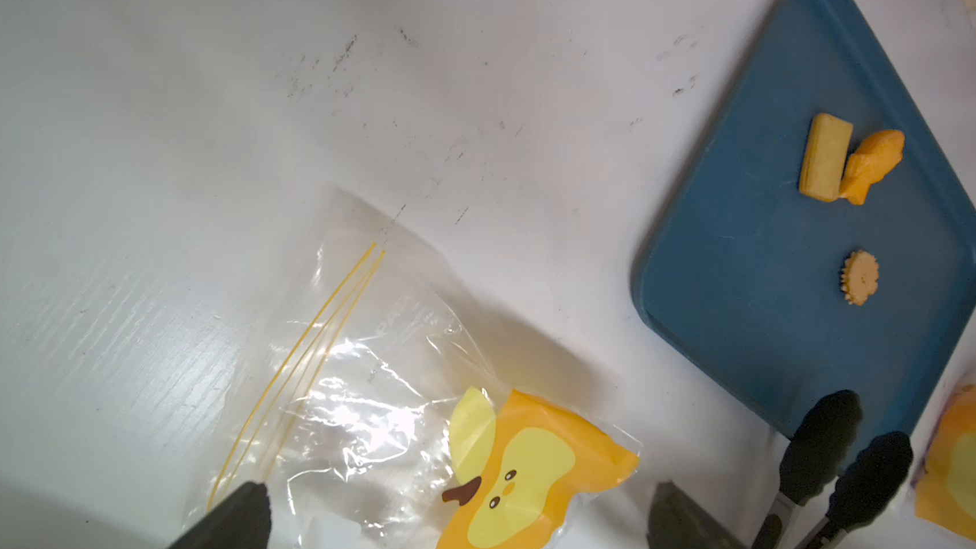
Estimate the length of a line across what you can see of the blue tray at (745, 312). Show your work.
Real size ≈ 27.6 cm
Edge pixels: (743, 402), (909, 94)
Size in pixels = √((909 − 743)² + (402 − 94)²) = 350 px
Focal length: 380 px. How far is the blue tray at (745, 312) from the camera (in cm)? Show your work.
Distance = focal length × real size ÷ size in pixels = 380 × 27.6 ÷ 350 = 30.0 cm
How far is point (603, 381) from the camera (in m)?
0.265
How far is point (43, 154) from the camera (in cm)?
16.0
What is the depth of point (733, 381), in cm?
30.2
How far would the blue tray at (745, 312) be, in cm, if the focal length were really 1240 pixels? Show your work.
Distance = focal length × real size ÷ size in pixels = 1240 × 27.6 ÷ 350 = 97.8 cm
